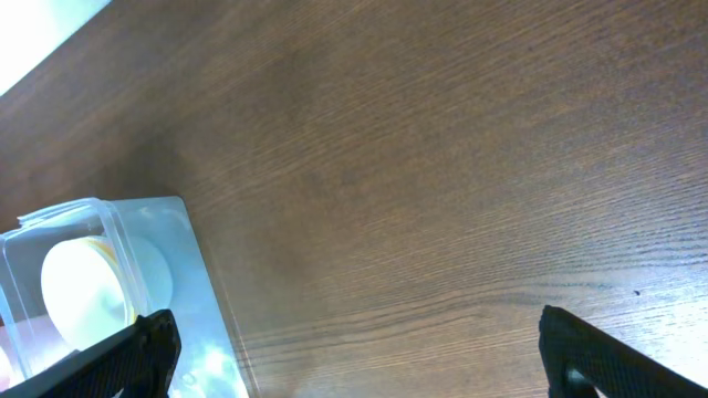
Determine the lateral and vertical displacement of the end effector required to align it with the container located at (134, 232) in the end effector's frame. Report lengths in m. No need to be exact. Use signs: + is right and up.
[-0.19, -0.09]
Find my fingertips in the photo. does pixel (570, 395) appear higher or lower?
lower
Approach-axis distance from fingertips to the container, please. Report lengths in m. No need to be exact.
0.20
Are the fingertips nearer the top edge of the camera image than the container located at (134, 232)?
no
